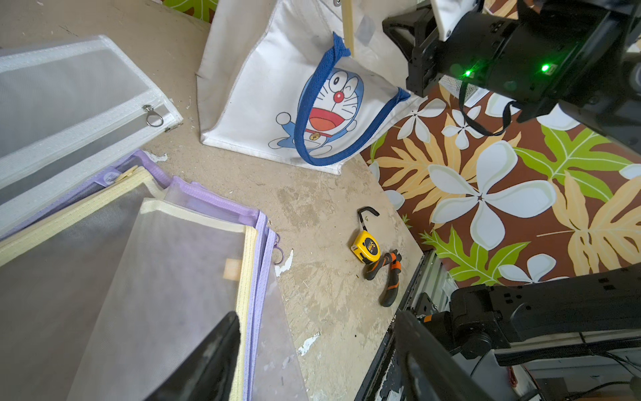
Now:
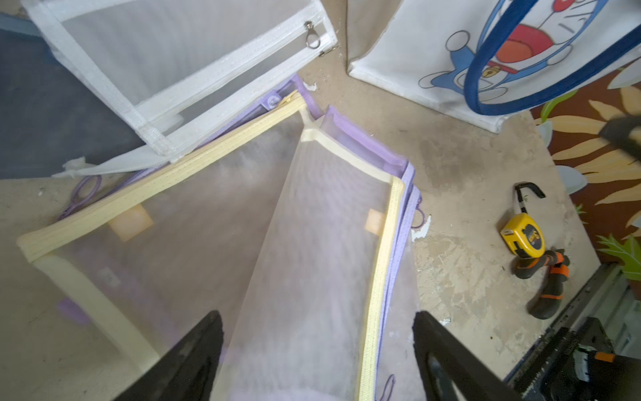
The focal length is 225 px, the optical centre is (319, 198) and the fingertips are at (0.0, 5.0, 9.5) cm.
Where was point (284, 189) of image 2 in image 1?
[122, 262]
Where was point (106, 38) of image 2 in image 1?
out of view
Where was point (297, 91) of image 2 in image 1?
[140, 165]
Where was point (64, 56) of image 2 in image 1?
out of view
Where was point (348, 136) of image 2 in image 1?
[198, 199]
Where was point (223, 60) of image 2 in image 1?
[35, 146]
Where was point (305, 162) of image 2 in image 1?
[148, 231]
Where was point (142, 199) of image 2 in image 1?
out of view
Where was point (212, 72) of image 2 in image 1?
[19, 159]
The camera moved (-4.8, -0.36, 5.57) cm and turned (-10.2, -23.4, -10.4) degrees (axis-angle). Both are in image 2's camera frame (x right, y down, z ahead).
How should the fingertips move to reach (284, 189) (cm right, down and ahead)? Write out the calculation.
In image 1: (122, 262)
Lens distortion: small
Corrected for the turn = (122, 262) rotated by (10.2, 23.4, 10.4) degrees = (246, 190)
Shift in x = 246 − 284 = -38 px
Pixels from centre = 246 − 319 = -73 px
Depth = (focal length × move right − pixels from centre × move ahead) / shift = (225 × (-4.8) − (-73) × 5.57) / (-38) = (-1080 − (-406.61)) / (-38) = -673.39 / (-38) = 17.7 cm
Right of the camera = (x − centre x) × depth / focal length = (284 − 319) × 17.7 / 225 = -2.8 cm
Down from the camera = (y − centre y) × depth / focal length = (189 − 198) × 17.7 / 225 = -0.7 cm
From the fingertips = (right, down, depth) − fingertips = (-2.8, -0.7, 17.7) − (0.0, 5.0, 9.5) = (-2.8, -5.7, 8.2) cm
Between the fingers? no
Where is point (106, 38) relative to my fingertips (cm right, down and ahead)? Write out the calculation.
In image 1: out of view, so can't triangulate
Depth ≈ 14.1 cm
Right of the camera ≈ -13.4 cm
Down from the camera ≈ -9.4 cm
From the fingertips = (right, down, depth) − fingertips = (-13.4, -9.4, 14.1) − (0.0, 5.0, 9.5) = (-13.4, -14.4, 4.6) cm
Between the fingers? no
